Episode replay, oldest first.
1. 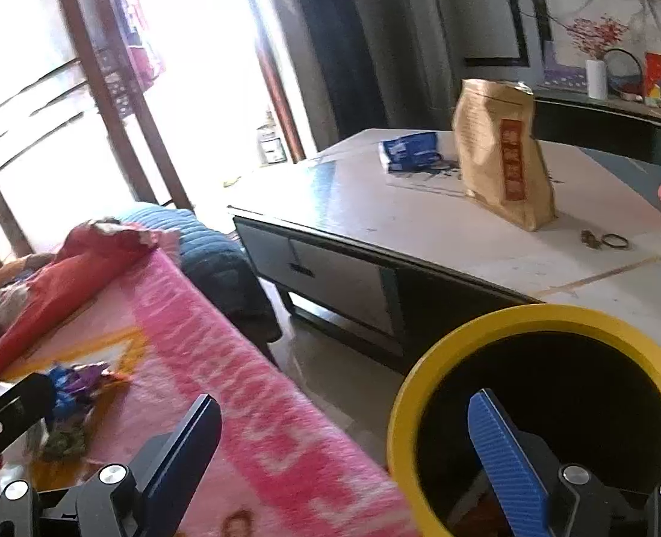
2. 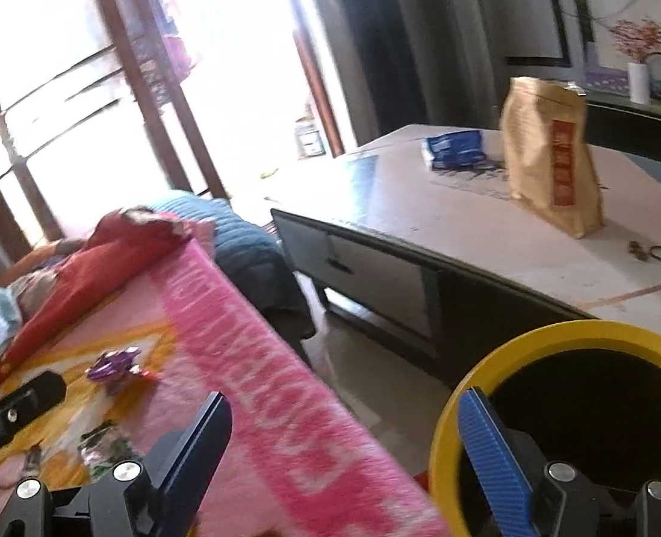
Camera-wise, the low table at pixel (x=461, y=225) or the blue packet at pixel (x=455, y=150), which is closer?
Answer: It looks like the low table is nearer.
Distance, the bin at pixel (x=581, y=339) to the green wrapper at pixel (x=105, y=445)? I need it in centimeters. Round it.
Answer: Looks like 43 cm.
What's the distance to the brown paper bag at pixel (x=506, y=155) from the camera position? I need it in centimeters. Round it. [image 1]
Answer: 54 cm or so.
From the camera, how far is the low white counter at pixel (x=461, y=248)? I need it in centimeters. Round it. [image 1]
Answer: Depth: 59 cm.
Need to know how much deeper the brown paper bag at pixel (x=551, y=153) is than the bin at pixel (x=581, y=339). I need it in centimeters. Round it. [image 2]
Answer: The brown paper bag at pixel (x=551, y=153) is 20 cm farther back.
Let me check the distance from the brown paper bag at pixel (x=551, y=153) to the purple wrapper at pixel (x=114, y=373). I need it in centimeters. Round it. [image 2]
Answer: I'd say 63 cm.
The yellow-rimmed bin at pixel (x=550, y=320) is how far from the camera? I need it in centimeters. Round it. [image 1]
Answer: It's 31 cm away.
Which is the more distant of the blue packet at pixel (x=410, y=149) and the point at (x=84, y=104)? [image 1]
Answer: The more distant is the point at (x=84, y=104).
